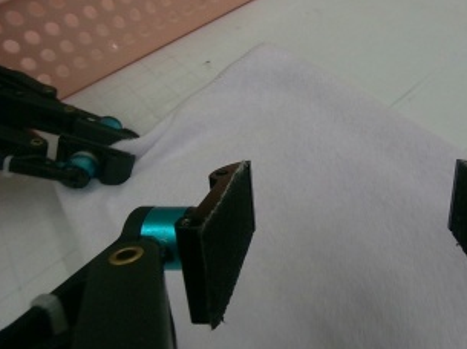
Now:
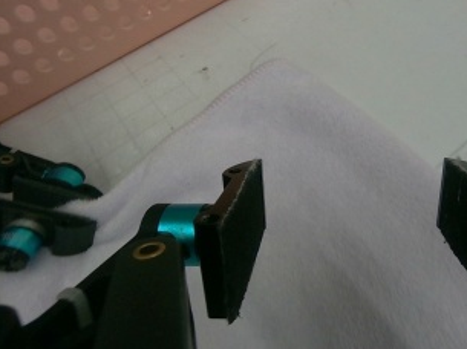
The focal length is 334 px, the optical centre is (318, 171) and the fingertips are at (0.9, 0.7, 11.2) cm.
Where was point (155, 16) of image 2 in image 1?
[167, 26]
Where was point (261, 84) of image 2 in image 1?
[255, 61]
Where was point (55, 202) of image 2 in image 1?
[106, 142]
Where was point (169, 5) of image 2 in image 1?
[178, 18]
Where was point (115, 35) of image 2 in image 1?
[135, 40]
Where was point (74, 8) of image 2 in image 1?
[107, 17]
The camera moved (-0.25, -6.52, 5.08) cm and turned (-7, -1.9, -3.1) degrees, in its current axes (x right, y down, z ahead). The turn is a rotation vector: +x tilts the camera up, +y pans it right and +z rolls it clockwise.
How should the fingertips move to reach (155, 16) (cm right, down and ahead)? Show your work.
Same point in image 1: (167, 26)
Lens distortion: small
With the camera's turn undone = (167, 26) rotated by (7, 1.9, 3.1) degrees = (180, -31)
Disparity in y = -31 - 16 = -47 px
Pixels from centre = -31 - 171 = -202 px
Depth = (focal length * move down - pixels from centre * move ahead) / disparity = (334 * (-6.52) - (-202) * 5.08) / (-47) = (-2177.68 - (-1026.16)) / (-47) = -1151.52 / (-47) = 24.5 cm
Right of the camera = (x - centre x) * depth / focal length = (155 - 318) * 24.5 / 334 = -12.0 cm
Down from the camera = (y - centre y) * depth / focal length = (16 - 171) * 24.5 / 334 = -11.4 cm
From the fingertips = (right, down, depth) - fingertips = (-12.0, -11.4, 24.5) - (0.9, 0.7, 11.2) = (-12.9, -12.1, 13.3) cm
Between the fingers? no
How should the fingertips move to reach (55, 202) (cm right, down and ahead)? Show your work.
Same point in image 1: (106, 142)
Lens distortion: small
With the camera's turn undone = (106, 142) rotated by (7, 1.9, 3.1) degrees = (120, 90)
Disparity in y = 90 - 202 = -112 px
Pixels from centre = 90 - 171 = -81 px
Depth = (focal length * move down - pixels from centre * move ahead) / disparity = (334 * (-6.52) - (-81) * 5.08) / (-112) = (-2177.68 - (-411.48)) / (-112) = -1766.2 / (-112) = 15.8 cm
Right of the camera = (x - centre x) * depth / focal length = (55 - 318) * 15.8 / 334 = -12.4 cm
Down from the camera = (y - centre y) * depth / focal length = (202 - 171) * 15.8 / 334 = 1.5 cm
From the fingertips = (right, down, depth) - fingertips = (-12.4, 1.5, 15.8) - (0.9, 0.7, 11.2) = (-13.3, 0.8, 4.6) cm
Between the fingers? no
